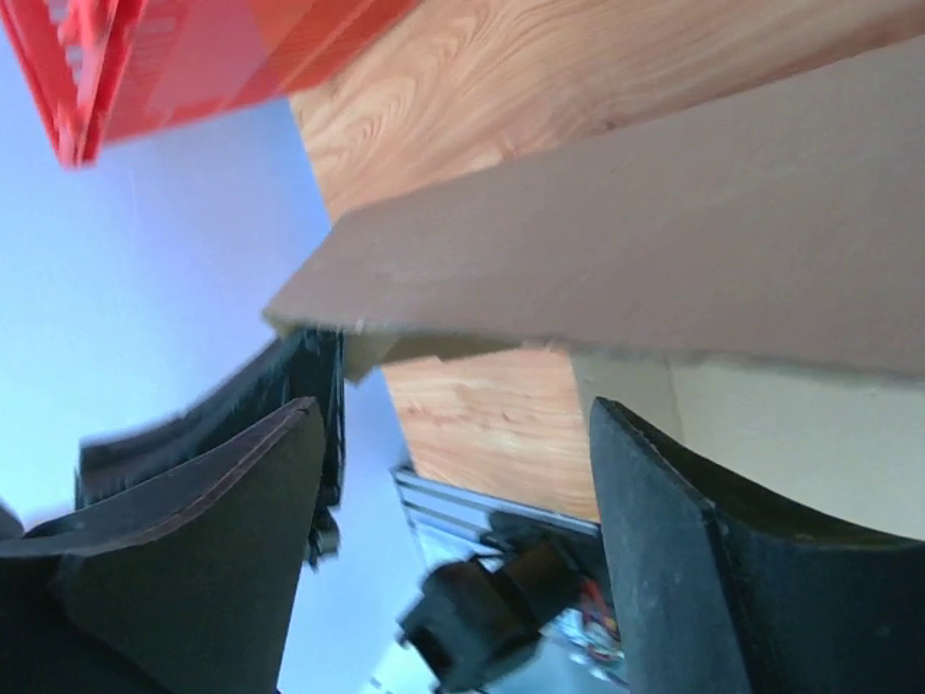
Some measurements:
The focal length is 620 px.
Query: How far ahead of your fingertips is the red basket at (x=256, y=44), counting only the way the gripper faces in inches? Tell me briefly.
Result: 12.3 inches ahead.
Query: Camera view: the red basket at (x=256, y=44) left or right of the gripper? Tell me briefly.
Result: Confirmed: left.
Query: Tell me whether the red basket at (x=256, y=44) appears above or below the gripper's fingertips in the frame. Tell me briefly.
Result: The red basket at (x=256, y=44) appears above the gripper's fingertips in the frame.
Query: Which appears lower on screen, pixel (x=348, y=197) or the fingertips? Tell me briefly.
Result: In the picture, the fingertips appear lower than pixel (x=348, y=197).
